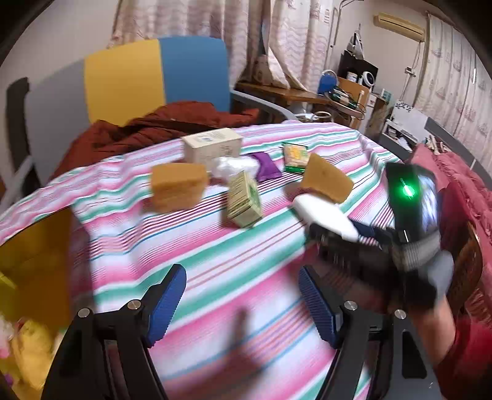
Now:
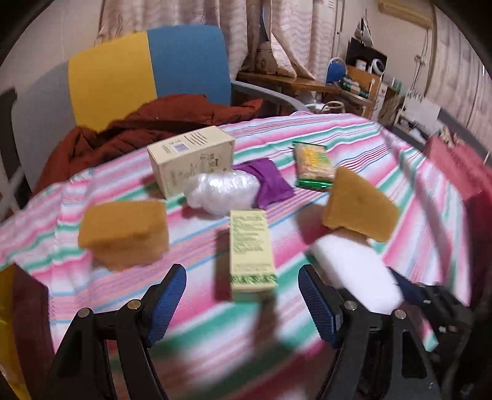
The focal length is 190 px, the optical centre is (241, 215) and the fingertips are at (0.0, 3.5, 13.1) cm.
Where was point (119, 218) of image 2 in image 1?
[179, 172]
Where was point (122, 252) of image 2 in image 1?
[175, 195]
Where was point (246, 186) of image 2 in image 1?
[251, 165]
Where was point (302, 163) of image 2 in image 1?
[288, 156]
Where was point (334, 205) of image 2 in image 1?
[306, 175]
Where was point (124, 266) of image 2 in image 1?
[171, 209]
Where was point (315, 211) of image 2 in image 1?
[296, 185]
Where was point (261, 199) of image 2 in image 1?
[261, 175]
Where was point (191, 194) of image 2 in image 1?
[215, 168]
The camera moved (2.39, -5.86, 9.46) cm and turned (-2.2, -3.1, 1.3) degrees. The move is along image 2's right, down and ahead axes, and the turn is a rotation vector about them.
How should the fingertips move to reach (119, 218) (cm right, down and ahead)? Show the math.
In image 1: (179, 172)
Lens distortion: too large to triangulate
Depth ≈ 11.4 cm
Right of the camera ≈ -8.6 cm
Down from the camera ≈ 0.2 cm
Offset = (right, down, depth) − fingertips = (-8.6, 0.2, 11.4) − (0.0, 3.5, 13.1) = (-8.6, -3.3, -1.7) cm
Between the fingers? no
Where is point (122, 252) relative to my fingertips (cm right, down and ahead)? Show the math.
In image 1: (175, 195)
Lens distortion: too large to triangulate
Depth ≈ 12.1 cm
Right of the camera ≈ -9.0 cm
Down from the camera ≈ 2.8 cm
Offset = (right, down, depth) − fingertips = (-9.0, 2.8, 12.1) − (0.0, 3.5, 13.1) = (-9.0, -0.7, -1.0) cm
Between the fingers? no
